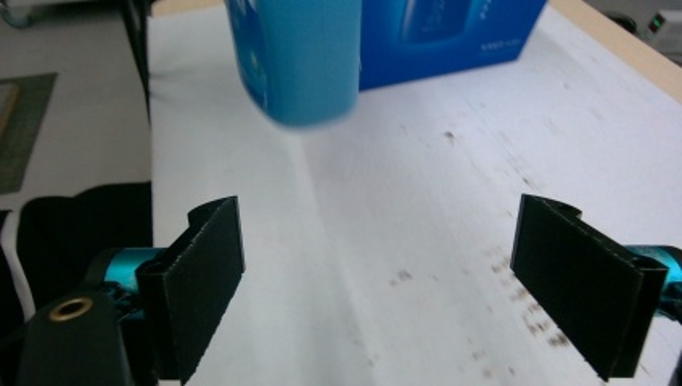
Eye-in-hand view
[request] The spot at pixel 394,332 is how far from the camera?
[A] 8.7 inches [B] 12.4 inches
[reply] [A]
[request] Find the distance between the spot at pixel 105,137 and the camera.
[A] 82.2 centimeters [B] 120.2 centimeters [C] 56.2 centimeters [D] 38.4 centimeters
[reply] [B]
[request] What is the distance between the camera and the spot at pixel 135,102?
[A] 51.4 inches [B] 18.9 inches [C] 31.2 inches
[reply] [A]
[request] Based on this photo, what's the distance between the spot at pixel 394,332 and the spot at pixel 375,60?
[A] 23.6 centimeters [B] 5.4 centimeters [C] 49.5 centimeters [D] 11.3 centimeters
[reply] [A]
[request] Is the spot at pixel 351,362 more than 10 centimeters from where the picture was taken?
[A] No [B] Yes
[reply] [B]
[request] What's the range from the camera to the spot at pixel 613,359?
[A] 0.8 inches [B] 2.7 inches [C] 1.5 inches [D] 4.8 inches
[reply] [B]
